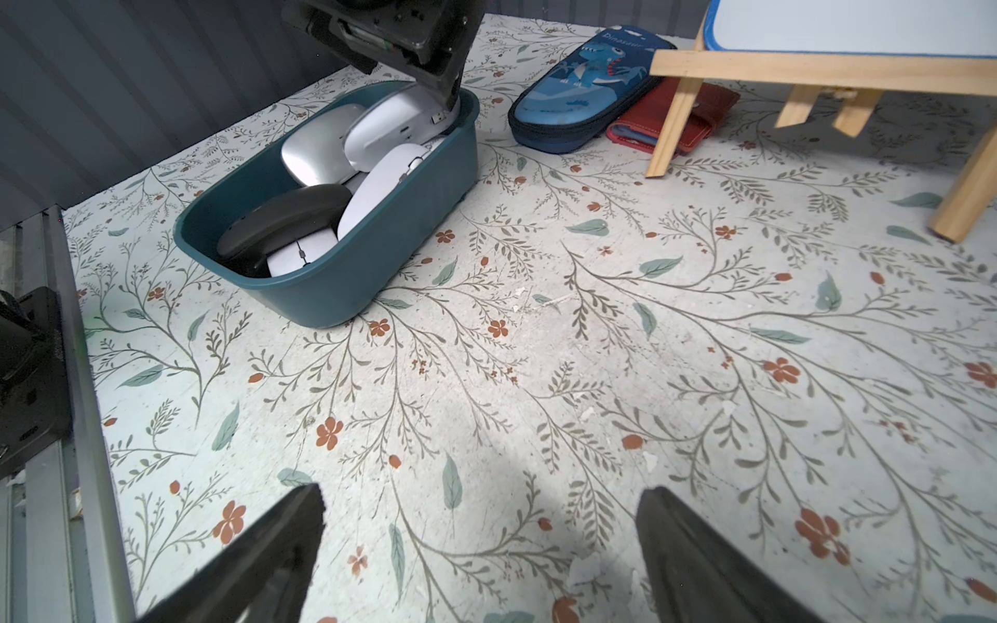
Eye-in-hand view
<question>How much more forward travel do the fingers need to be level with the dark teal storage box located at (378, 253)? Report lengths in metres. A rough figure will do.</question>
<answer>0.17</answer>
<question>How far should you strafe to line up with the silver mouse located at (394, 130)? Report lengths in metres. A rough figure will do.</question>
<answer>left: 0.07</answer>
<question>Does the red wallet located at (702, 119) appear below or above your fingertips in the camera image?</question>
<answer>Above</answer>
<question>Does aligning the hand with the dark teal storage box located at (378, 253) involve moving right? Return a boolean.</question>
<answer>False</answer>
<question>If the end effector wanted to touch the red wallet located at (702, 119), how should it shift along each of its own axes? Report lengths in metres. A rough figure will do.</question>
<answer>right: 0.20; up: 0.09; forward: 0.30</answer>
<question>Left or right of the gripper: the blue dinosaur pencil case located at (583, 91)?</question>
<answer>right</answer>
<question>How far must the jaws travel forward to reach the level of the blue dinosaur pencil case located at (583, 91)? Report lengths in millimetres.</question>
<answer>336</answer>
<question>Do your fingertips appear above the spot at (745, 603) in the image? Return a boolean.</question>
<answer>True</answer>
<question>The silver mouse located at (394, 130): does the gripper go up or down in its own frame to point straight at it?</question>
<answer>up</answer>
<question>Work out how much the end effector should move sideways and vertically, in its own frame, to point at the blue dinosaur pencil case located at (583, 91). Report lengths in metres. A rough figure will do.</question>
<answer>right: 0.10; up: 0.11</answer>
